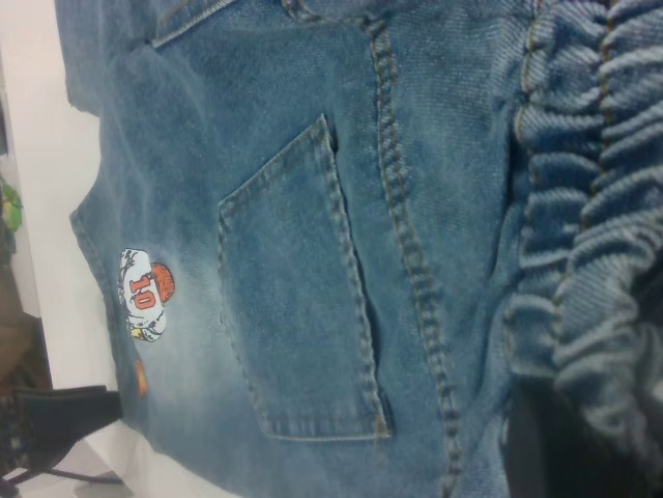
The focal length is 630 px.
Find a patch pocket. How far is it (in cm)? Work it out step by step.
Position in the image: (293, 301)
Edge pixels: (263, 167), (320, 439)
Span in the image = √((320 - 263)² + (439 - 167)²) = 278 px
Physical span ≈ 11.7 cm
Distance = focal length × physical span / span in the image = 630 × 11.7 / 278 = 26.5 cm
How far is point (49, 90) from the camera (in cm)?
62.9
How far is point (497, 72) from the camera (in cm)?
15.4
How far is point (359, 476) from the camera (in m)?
0.24
